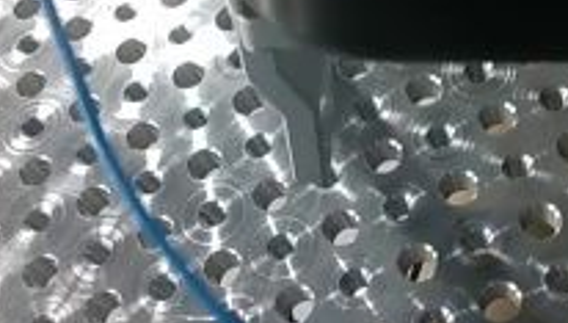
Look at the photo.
nearer the camera, point column 150, row 169 or point column 525, row 161: point column 525, row 161
nearer the camera, point column 489, row 252 or point column 20, row 125: point column 489, row 252
nearer the camera, point column 26, row 213 or point column 533, row 189: point column 533, row 189
depth of point column 26, row 296 (cm): 20.8
point column 525, row 161 to point column 489, row 252 dist (cm): 2.4
